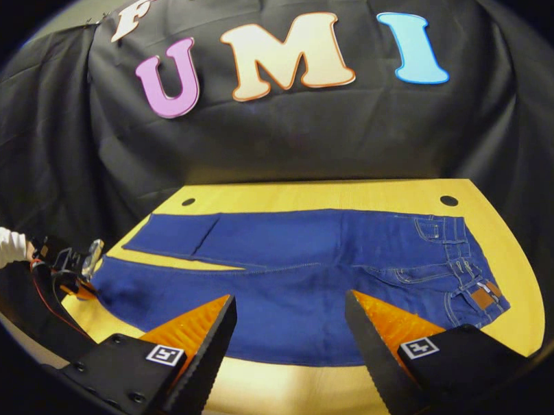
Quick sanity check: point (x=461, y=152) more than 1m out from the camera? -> nope
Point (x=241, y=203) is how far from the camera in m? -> 0.67m
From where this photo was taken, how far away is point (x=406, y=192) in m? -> 0.55m
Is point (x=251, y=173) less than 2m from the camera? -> yep
